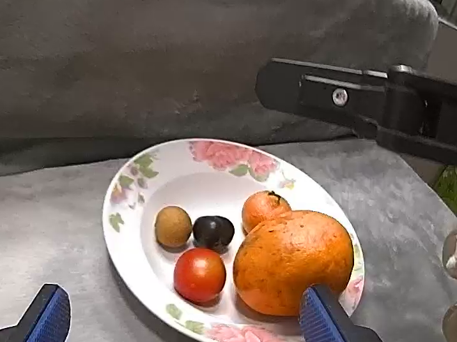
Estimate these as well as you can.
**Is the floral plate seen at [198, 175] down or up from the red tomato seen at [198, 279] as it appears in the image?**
Up.

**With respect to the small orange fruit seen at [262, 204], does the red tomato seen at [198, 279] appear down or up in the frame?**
Down.

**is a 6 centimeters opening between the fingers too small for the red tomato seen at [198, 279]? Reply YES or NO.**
NO.

